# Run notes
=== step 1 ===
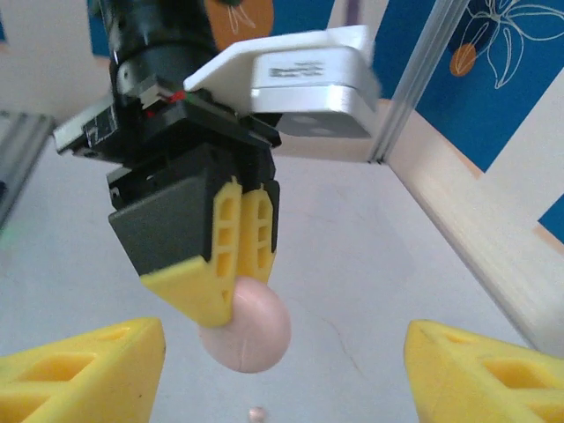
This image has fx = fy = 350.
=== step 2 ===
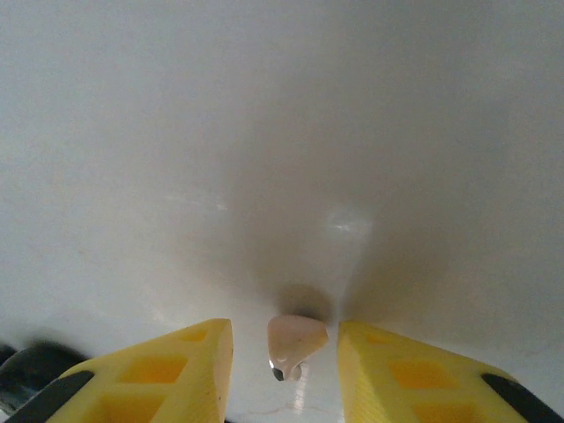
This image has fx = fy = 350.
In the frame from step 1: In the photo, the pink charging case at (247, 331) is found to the left of the gripper.
